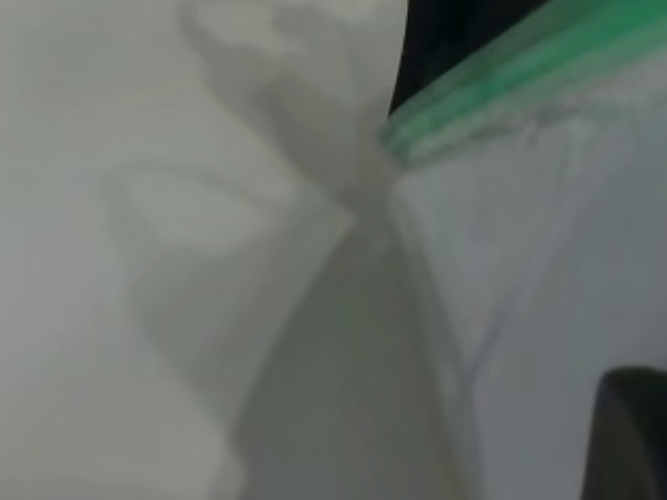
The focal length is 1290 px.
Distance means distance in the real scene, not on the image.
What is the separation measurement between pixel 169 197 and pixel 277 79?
7.0cm

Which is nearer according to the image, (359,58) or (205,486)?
(205,486)

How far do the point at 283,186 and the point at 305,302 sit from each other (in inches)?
1.87

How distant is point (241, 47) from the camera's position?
0.454 meters

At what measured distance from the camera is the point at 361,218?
16.30 inches

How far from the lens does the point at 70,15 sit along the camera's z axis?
0.450 metres

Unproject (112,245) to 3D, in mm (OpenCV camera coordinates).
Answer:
(-66, -1, 383)

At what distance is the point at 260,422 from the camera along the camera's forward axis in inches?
13.85

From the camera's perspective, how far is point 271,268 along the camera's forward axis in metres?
0.390

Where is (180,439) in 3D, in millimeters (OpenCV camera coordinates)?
(-40, 50, 342)

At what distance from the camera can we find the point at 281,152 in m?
0.424

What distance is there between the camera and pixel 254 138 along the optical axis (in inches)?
16.77

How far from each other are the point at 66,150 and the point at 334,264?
3.65 inches

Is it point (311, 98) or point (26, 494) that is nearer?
point (26, 494)

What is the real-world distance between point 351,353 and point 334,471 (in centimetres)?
4.1

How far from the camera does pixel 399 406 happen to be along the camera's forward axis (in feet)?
1.204

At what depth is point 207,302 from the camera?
37.6 centimetres

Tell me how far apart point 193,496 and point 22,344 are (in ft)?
0.210

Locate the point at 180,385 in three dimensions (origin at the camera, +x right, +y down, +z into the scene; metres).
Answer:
(-0.042, 0.037, 0.354)

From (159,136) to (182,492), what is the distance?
0.133m
